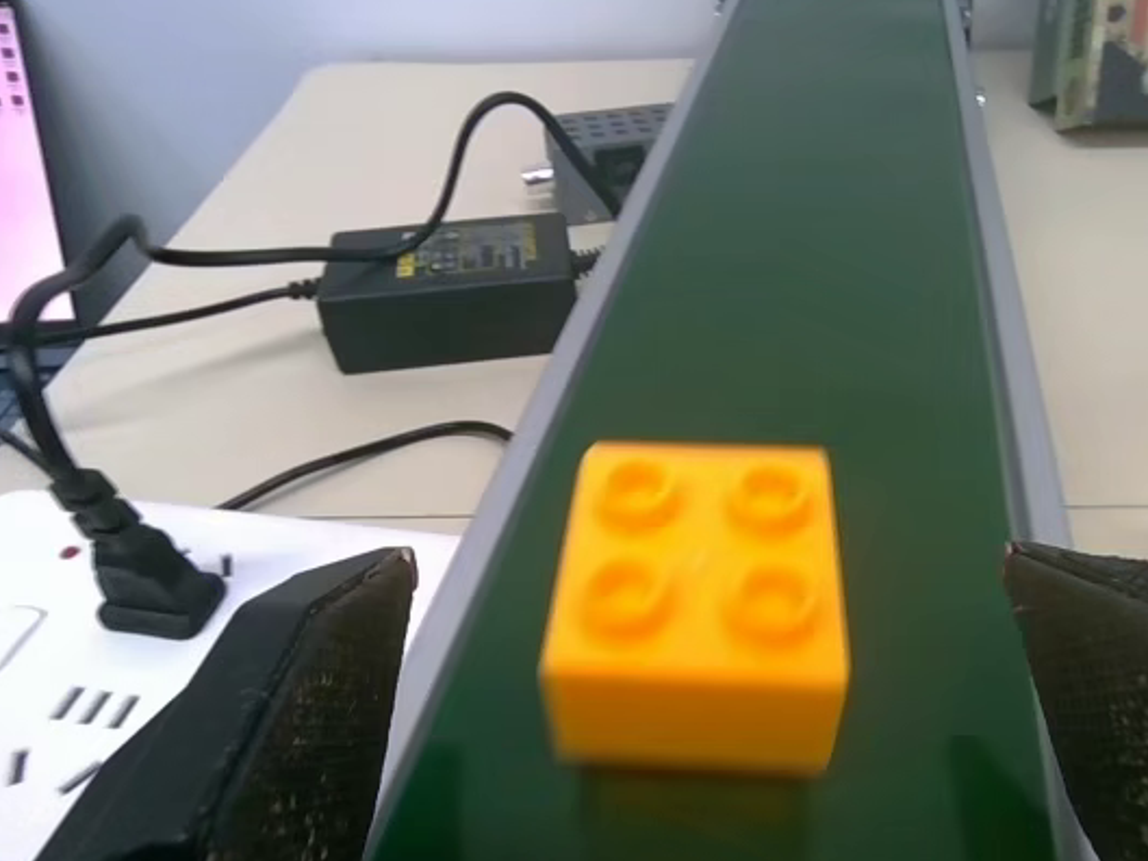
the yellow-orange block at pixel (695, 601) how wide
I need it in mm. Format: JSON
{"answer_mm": 33}
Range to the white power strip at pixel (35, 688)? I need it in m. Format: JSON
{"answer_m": 0.187}
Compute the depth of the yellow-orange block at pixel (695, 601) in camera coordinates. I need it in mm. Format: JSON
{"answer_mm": 98}
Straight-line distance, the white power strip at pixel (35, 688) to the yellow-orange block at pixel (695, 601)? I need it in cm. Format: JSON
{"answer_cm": 16.9}
